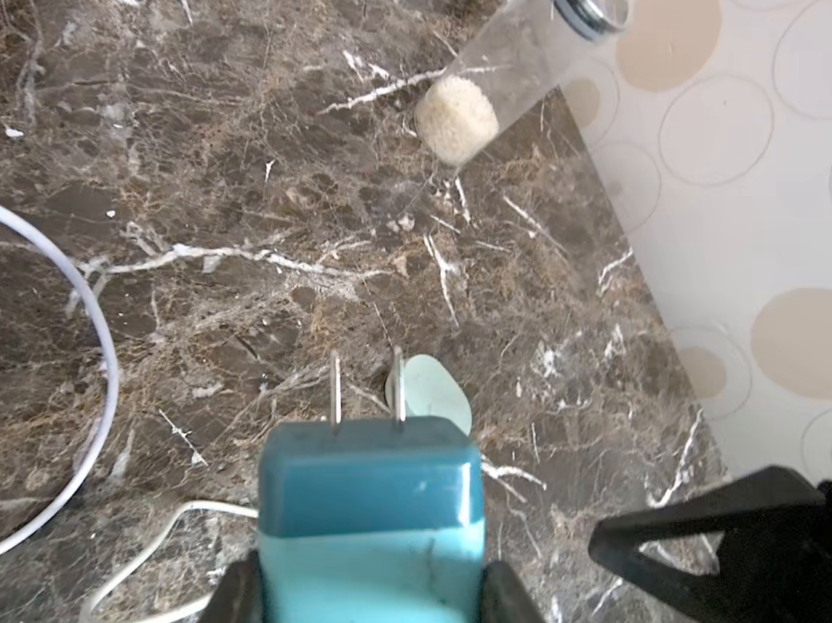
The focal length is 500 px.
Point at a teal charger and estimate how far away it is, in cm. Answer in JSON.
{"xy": [369, 489], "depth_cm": 8.6}
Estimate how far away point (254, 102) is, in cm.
33.7
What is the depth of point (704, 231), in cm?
54.8
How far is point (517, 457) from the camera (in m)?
0.362
